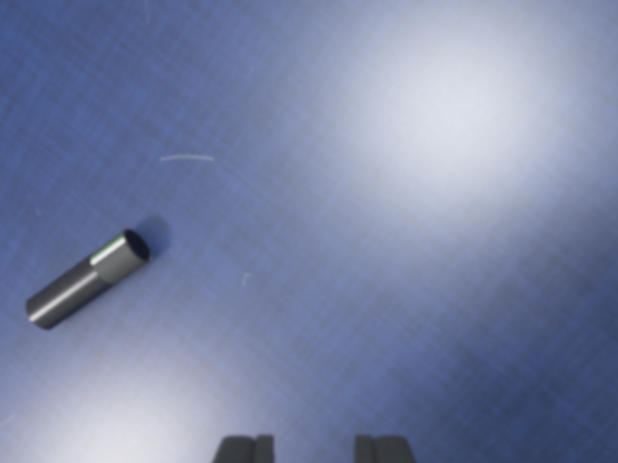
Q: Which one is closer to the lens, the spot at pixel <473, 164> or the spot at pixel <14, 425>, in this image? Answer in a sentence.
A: In the depth comparison of the spot at pixel <473, 164> and the spot at pixel <14, 425>, the closer one is the spot at pixel <473, 164>.
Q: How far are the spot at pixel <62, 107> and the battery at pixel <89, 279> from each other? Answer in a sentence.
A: Between the spot at pixel <62, 107> and the battery at pixel <89, 279>, the distance is 6.6cm.
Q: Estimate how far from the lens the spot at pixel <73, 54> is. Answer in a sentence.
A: Measured from the camera, the spot at pixel <73, 54> is 27.7cm away.
